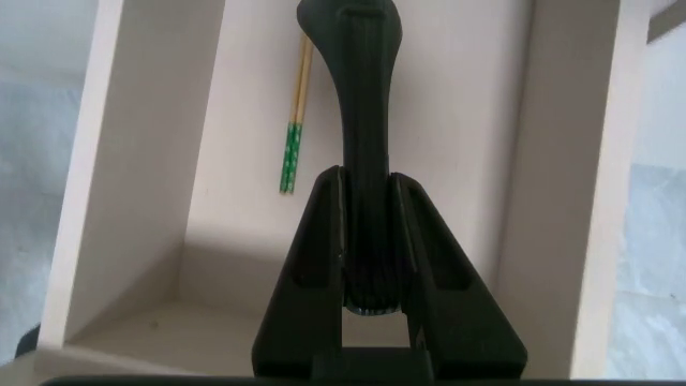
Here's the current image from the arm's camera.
Find the distance between the spot at pixel <497, 236> and the camera. Give it in millimeters. Roughly is fine.
Answer:
337 millimetres
Estimate depth: the spot at pixel <229, 263>. Give it in millimeters. Roughly is fine.
Answer:
363 millimetres
How far does the camera sit from the spot at pixel <520, 123>? Give it in millimeters. Roughly is fine.
Answer:
327 millimetres
Give the 3D distance separating the spot at pixel <453, 147> and the spot at pixel <50, 195>. Give it in millimeters. Roughly is fine.
Answer:
867 millimetres
Is the separation between the spot at pixel <580, 149> and the camera under 100 millimetres? Yes or no?
Answer:
no
Say the depth of the spot at pixel <453, 147>. Give it in millimeters. Roughly is fine.
Answer:
344 millimetres
Give the depth of the spot at pixel <281, 132> relative to the camera. Give it in millimeters. Roughly is fine.
Answer:
363 millimetres
In this picture, how far from the camera is the spot at pixel <50, 195>? Give it in millimeters. Roughly is fine.
Answer:
770 millimetres
